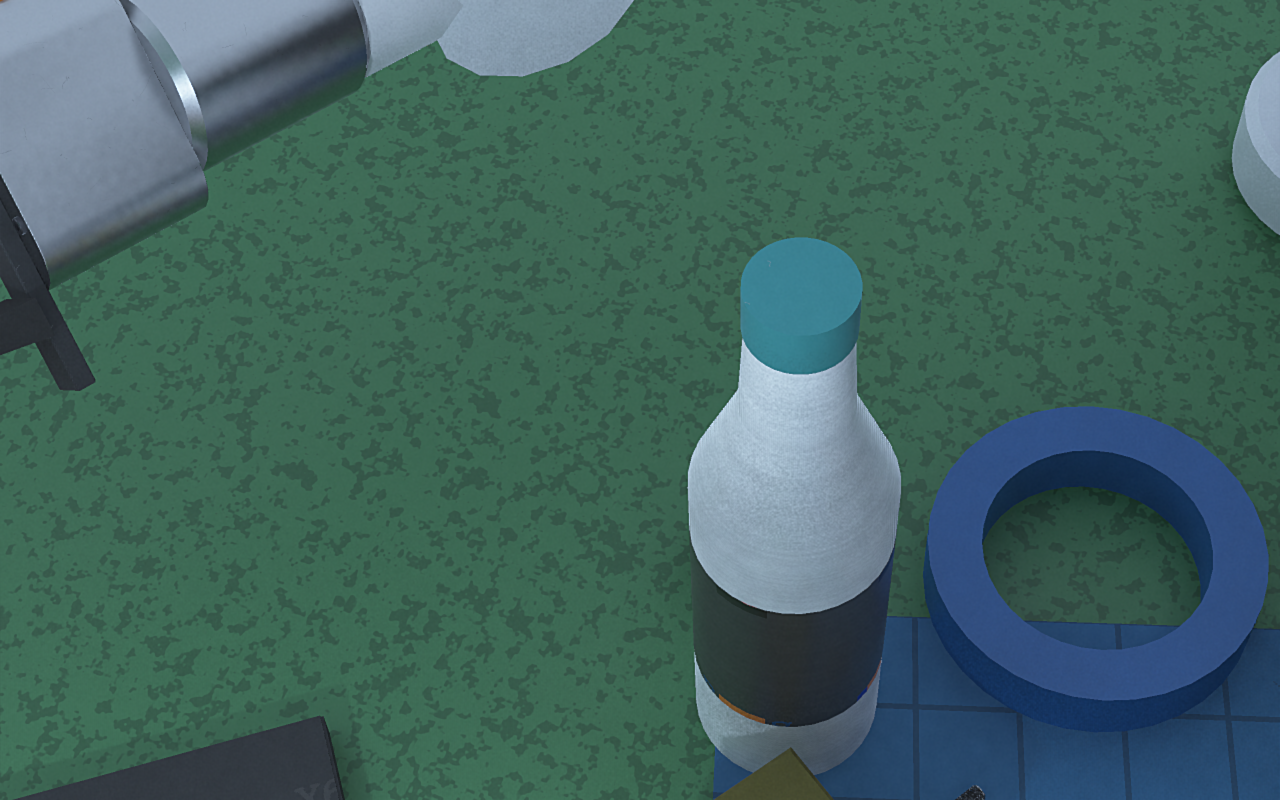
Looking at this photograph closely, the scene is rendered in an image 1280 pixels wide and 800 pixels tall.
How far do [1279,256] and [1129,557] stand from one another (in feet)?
0.478

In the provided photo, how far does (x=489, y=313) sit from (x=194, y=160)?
0.228 m

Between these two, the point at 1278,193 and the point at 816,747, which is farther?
the point at 1278,193

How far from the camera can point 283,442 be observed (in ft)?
2.645

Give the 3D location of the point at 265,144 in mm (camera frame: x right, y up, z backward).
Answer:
(-148, 101, -883)

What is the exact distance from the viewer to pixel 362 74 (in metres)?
0.648

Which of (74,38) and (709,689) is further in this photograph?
(709,689)

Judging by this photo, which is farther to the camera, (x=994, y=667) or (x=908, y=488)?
(x=908, y=488)

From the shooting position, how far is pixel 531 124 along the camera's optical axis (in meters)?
0.884

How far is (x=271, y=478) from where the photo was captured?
0.798 meters

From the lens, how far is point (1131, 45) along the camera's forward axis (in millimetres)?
894

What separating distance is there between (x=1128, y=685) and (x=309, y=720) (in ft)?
0.870

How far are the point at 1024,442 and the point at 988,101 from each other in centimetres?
17.6

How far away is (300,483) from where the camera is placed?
0.796 meters

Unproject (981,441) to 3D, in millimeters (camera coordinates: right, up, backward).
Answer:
(117, -14, -766)

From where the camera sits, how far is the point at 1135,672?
2.348 ft

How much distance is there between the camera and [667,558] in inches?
30.46
